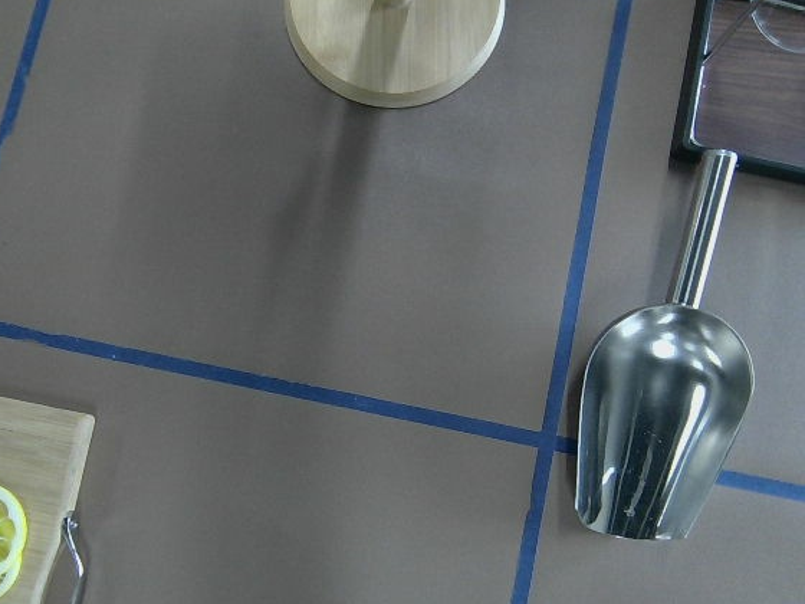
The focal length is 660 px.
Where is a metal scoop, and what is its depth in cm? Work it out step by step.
Pixel: (669, 376)
Edges: (615, 322), (752, 375)
Apparent size = √((752 - 615)² + (375 - 322)²) = 147 px
True size ≈ 8.6 cm
Distance from the camera = focal length × true size / apparent size = 660 × 8.6 / 147 = 38.6 cm
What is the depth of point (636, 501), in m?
0.408
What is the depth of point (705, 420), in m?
0.400
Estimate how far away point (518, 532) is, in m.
0.425
